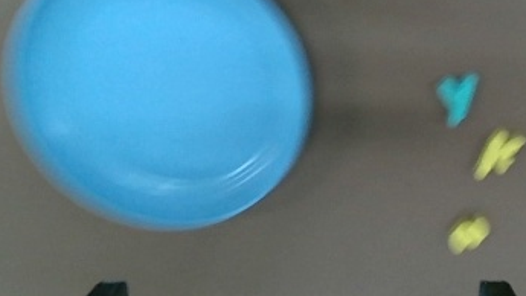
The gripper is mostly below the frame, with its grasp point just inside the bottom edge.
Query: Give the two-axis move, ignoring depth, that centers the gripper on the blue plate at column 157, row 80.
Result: left: 11.7 centimeters and up: 3.5 centimeters
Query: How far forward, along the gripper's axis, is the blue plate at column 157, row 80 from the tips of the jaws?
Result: roughly 24.5 centimeters
